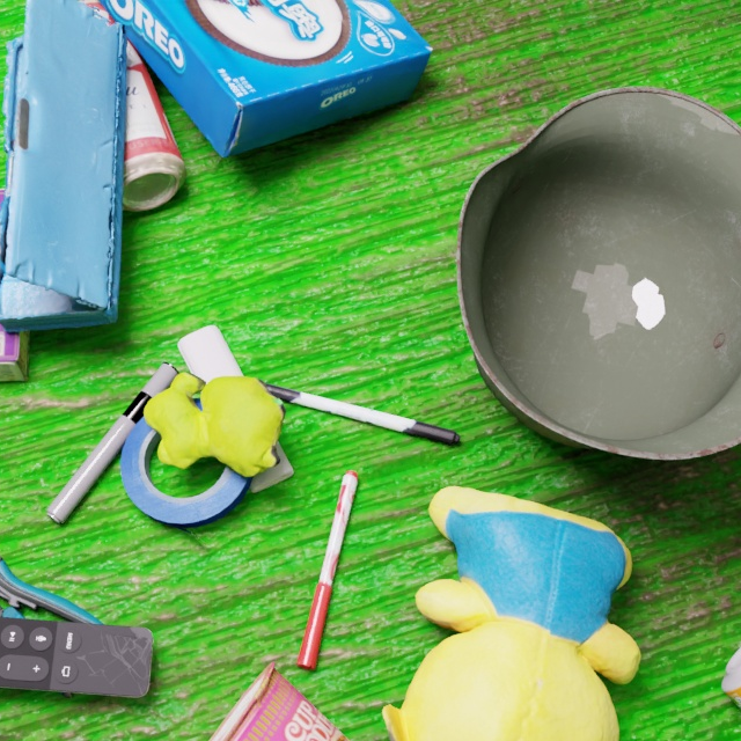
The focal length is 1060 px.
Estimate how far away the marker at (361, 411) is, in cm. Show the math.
Edge pixels: (266, 388), (460, 441)
True span across the line of sight ≈ 14.6 cm
Apparent span = √((460 − 266)² + (441 − 388)²) = 201 px
Distance = focal length × true span / apparent span = 1060 × 14.6 / 201 = 77.0 cm
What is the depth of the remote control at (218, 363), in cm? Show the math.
Edge pixels: (194, 330), (274, 485)
True span across the line of sight ≈ 12.7 cm
Apparent span = √((274 − 194)² + (485 − 330)²) = 174 px
Distance = focal length × true span / apparent span = 1060 × 12.7 / 174 = 77.4 cm
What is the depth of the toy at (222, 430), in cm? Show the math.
Edge pixels: (144, 419), (283, 419)
True span across the line of sight ≈ 9.5 cm
Apparent span = 283 − 144 = 139 px
Distance = focal length × true span / apparent span = 1060 × 9.5 / 139 = 72.4 cm
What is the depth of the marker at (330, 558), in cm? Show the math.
Edge pixels: (350, 471), (305, 670)
True span across the line of sight ≈ 14.0 cm
Apparent span = √((350 − 305)² + (670 − 471)²) = 204 px
Distance = focal length × true span / apparent span = 1060 × 14.0 / 204 = 72.7 cm
